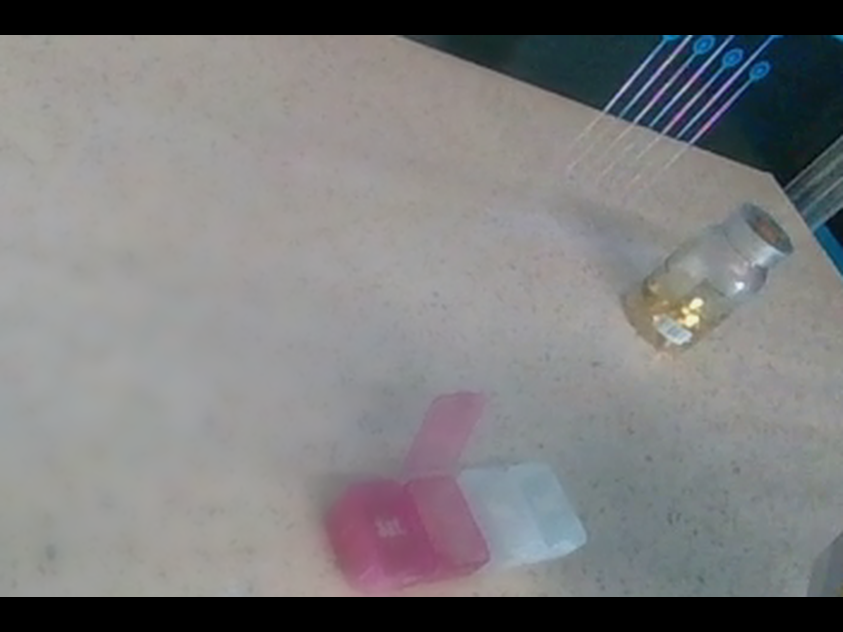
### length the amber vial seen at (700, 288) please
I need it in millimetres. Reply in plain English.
Physically, the amber vial seen at (700, 288) is about 102 mm in length.

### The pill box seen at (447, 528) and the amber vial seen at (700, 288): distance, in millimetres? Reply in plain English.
A straight line from the pill box seen at (447, 528) to the amber vial seen at (700, 288) would be 266 mm long.

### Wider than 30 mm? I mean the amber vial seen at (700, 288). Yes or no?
Yes

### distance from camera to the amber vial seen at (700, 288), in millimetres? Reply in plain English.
Measured from the camera, the amber vial seen at (700, 288) is 546 mm away.

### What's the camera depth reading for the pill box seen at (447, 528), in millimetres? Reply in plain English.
The distance between the lens and the pill box seen at (447, 528) is 362 mm.

